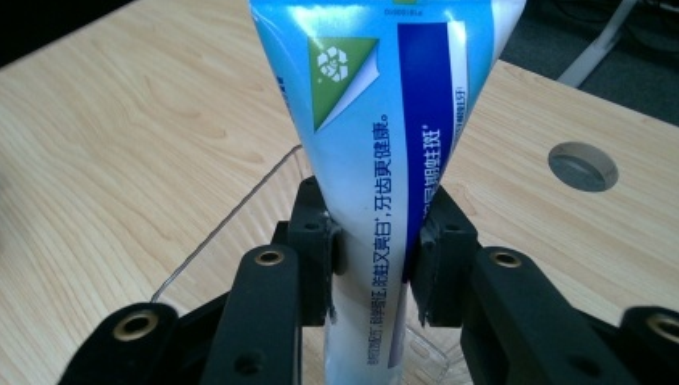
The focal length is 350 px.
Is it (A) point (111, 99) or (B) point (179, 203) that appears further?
(A) point (111, 99)

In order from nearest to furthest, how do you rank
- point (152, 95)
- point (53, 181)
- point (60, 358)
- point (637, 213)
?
1. point (60, 358)
2. point (637, 213)
3. point (53, 181)
4. point (152, 95)

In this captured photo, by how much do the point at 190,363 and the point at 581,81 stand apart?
1.508m

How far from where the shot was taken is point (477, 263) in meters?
0.072

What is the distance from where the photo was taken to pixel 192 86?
1.170 ft

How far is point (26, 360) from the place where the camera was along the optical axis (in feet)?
0.722

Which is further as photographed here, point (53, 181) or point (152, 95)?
point (152, 95)

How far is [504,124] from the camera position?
0.300m

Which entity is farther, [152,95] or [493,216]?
[152,95]

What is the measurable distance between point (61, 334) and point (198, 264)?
94mm

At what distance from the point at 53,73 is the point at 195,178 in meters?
0.253

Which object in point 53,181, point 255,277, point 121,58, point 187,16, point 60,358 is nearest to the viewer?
point 255,277

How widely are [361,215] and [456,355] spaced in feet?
0.549

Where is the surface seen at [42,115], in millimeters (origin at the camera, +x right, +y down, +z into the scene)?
(-299, -78, 349)

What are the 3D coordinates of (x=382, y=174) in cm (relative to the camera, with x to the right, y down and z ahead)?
(0.9, -0.4, 7.3)

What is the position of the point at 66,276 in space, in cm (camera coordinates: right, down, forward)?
(-19.7, 6.0, 25.0)

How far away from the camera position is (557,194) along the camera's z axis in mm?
259

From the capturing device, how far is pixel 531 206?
25.5 cm

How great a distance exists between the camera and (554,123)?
29.7cm

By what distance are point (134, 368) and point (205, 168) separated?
0.864 ft

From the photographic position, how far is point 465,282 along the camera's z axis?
0.255ft

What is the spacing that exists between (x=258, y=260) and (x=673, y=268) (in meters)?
0.278

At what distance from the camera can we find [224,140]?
311mm
